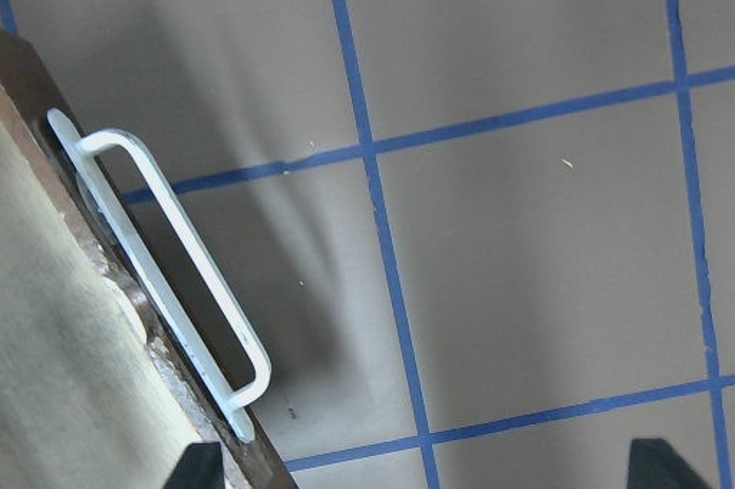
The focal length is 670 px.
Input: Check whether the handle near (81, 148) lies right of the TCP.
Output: no
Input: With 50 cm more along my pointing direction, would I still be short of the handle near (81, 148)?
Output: no
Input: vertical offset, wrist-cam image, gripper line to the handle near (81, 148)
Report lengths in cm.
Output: up 7.0 cm
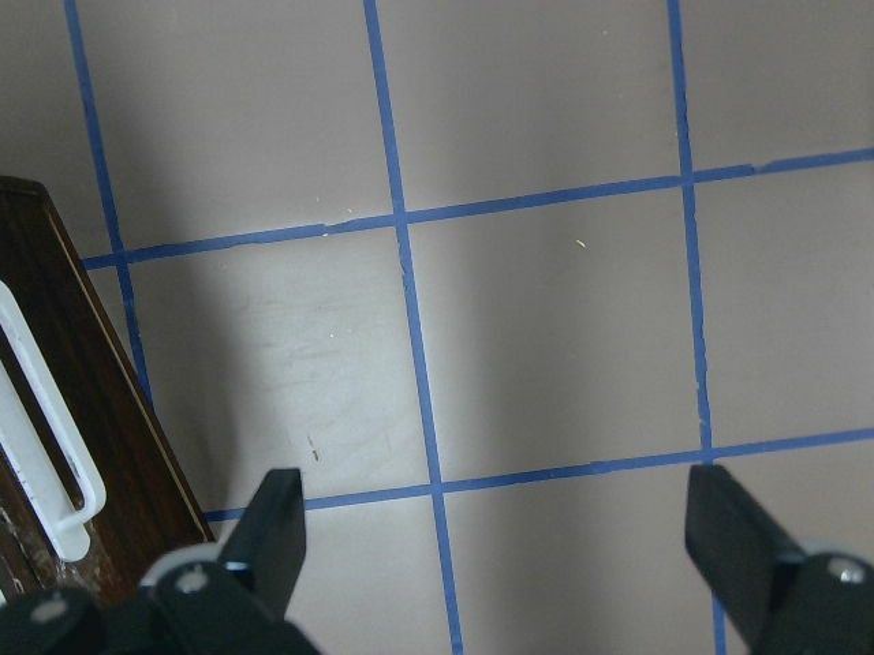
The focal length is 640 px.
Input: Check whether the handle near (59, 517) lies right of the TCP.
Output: no
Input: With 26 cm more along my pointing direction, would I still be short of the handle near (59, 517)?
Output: no
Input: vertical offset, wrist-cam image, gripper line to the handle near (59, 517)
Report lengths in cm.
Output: down 12.6 cm
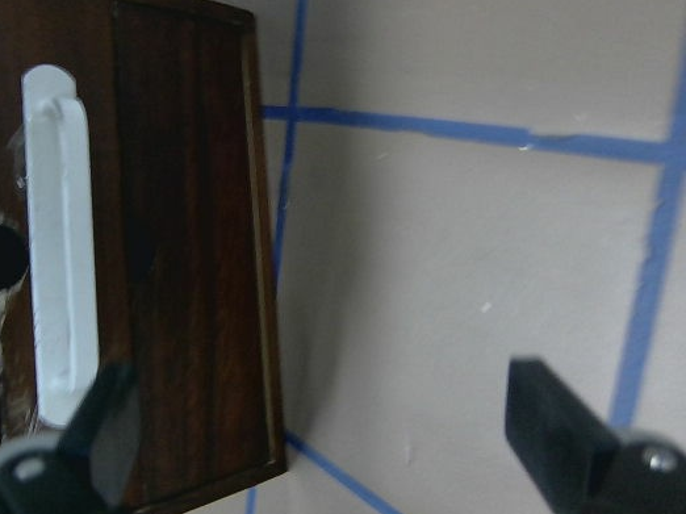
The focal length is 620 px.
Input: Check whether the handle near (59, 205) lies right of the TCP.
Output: no
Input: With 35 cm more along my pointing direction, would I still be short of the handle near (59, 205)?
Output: no
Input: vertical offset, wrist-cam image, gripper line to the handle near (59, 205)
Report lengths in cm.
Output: up 0.6 cm
